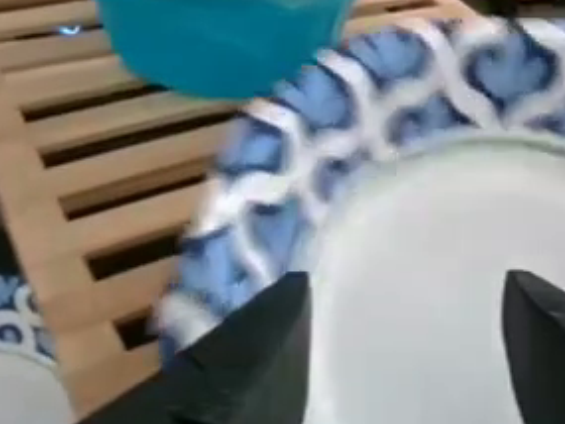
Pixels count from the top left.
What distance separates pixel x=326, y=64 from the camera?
20.8 cm
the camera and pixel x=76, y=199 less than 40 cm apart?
yes
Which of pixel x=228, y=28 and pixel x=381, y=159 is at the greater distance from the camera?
pixel x=228, y=28
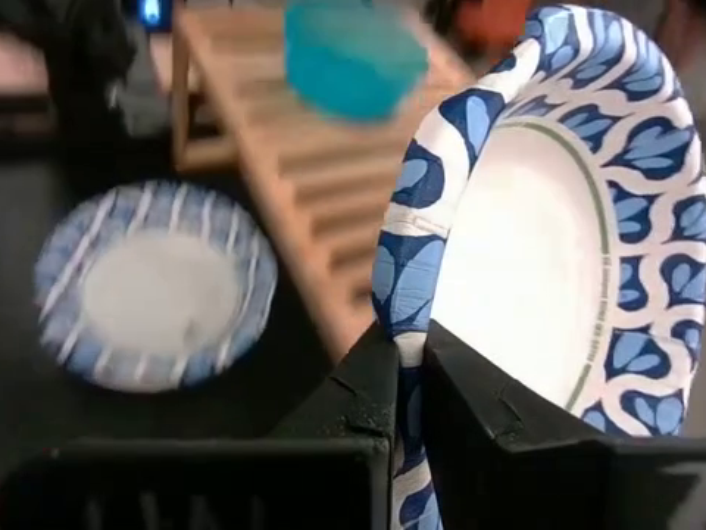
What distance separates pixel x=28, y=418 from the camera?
36.2 cm
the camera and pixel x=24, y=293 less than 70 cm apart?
yes
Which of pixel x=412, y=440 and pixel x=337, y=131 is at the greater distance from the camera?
pixel x=337, y=131
